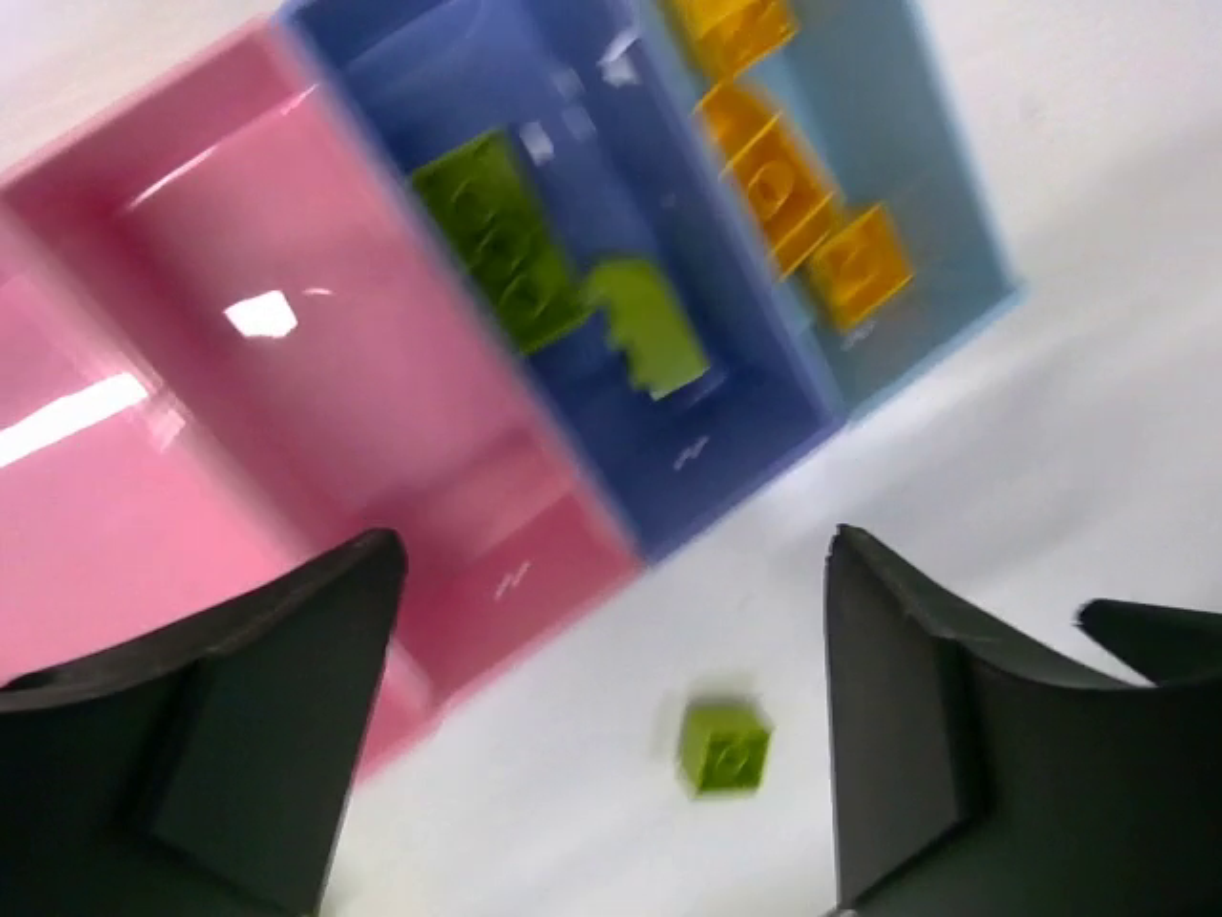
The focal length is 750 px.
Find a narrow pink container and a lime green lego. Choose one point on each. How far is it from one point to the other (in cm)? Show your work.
Narrow pink container: at (222, 224), depth ≈ 22.9 cm
Lime green lego: at (652, 329), depth ≈ 25.6 cm
Offset in the image plane ≈ 13.6 cm
Depth offset = 25.6 - 22.9 = 2.7 cm
Straight-line distance = √(offset in the image plane² + depth offset²) = √(13.6² + 2.7²) = 13.9 cm
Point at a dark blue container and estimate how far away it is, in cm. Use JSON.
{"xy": [434, 75], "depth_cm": 23.4}
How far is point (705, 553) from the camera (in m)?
0.31
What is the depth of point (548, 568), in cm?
24.6
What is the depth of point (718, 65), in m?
0.24
